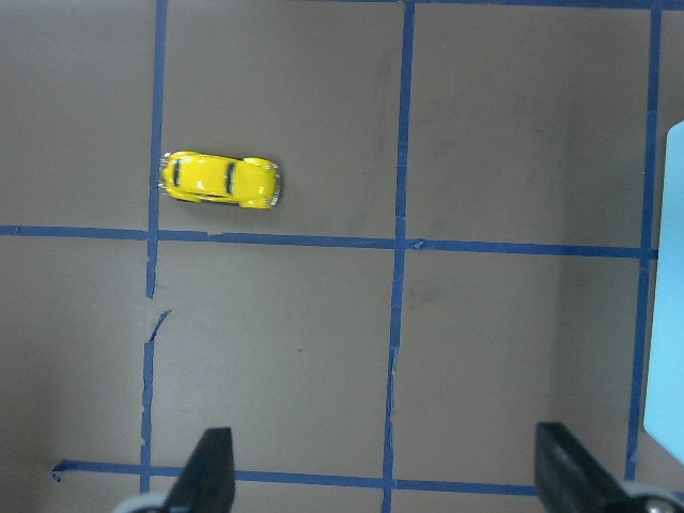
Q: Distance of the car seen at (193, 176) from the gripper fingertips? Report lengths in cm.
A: About 36.0 cm
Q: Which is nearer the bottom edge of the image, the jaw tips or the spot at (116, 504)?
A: The spot at (116, 504)
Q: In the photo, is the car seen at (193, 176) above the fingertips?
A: Yes
